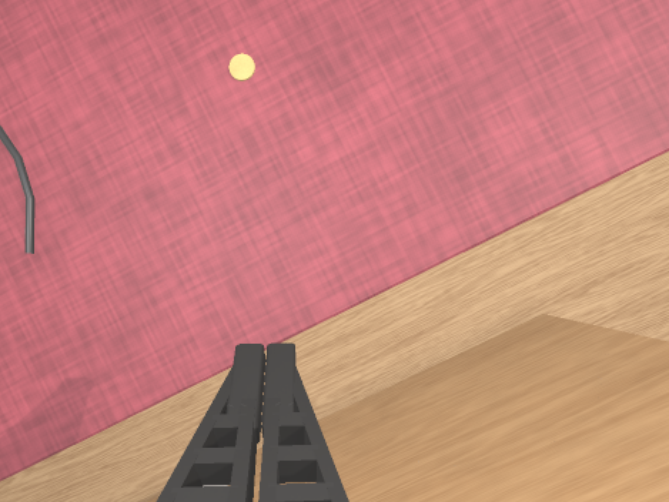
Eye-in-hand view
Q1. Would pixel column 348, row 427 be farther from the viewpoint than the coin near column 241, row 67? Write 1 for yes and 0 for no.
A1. 1

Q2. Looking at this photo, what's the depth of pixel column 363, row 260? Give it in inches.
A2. 11.5 in

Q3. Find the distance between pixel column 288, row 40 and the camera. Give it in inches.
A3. 11.9 in

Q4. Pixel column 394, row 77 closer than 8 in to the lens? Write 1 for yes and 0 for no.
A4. 0

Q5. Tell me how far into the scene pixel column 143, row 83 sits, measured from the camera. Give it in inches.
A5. 12.0 in

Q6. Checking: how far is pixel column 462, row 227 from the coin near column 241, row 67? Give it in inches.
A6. 7.6 in

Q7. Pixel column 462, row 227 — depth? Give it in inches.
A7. 11.5 in

